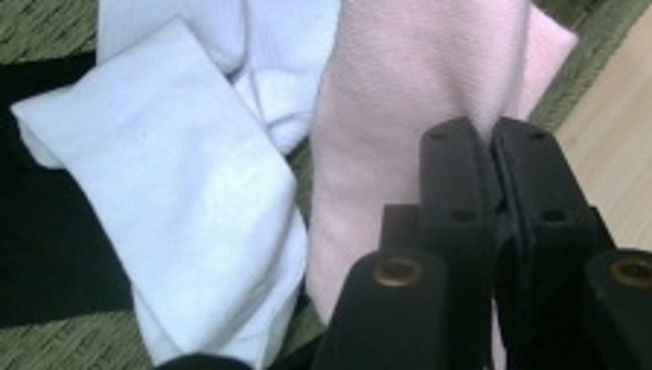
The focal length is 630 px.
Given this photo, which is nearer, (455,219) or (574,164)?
(455,219)

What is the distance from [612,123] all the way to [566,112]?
150 millimetres

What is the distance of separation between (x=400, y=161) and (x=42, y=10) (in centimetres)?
25.6

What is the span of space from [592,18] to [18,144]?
28.3 cm

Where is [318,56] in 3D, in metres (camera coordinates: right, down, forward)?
(-0.003, -0.066, 0.324)

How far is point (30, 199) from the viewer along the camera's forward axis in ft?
0.98

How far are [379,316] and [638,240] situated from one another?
329mm

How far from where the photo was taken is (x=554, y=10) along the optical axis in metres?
0.34

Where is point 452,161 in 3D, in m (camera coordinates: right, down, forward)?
(0.019, -0.004, 0.094)

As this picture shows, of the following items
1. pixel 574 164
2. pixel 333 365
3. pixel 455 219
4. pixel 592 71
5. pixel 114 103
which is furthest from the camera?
pixel 574 164

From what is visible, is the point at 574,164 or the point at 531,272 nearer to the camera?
the point at 531,272

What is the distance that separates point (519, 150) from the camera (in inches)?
3.77

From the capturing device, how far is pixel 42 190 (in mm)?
300

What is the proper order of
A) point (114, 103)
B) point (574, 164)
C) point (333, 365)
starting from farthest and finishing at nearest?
point (574, 164), point (114, 103), point (333, 365)

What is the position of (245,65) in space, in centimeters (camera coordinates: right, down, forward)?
(-3.8, -5.8, 31.3)

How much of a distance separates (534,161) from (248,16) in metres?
0.25

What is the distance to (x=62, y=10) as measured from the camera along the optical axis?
32.6 centimetres

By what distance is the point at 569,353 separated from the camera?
8.0 centimetres

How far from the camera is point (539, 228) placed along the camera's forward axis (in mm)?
76

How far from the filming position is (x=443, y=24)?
11.3 centimetres

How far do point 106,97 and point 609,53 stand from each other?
0.22 meters

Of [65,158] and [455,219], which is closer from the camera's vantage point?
[455,219]

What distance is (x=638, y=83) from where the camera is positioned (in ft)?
1.15
